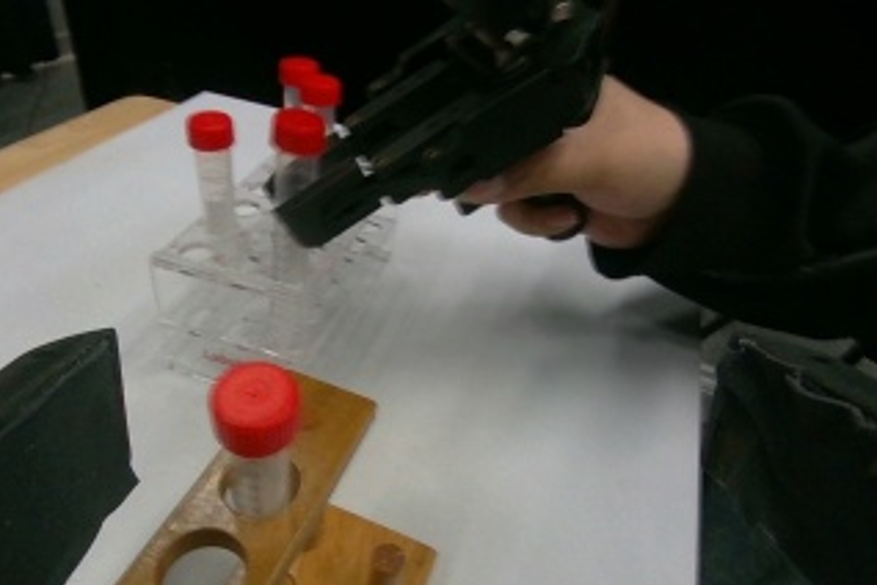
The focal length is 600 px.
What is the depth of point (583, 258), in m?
0.439
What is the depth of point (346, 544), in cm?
23.6
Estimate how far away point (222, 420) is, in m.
0.133
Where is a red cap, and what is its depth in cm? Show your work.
Pixel: (255, 398)
Endpoints: (255, 362), (255, 456)
Size in the image = 456 - 362 = 94 px
Actual size ≈ 2.2 cm
Depth = focal length · actual size / size in the image = 600 · 2.2 / 94 = 14.0 cm
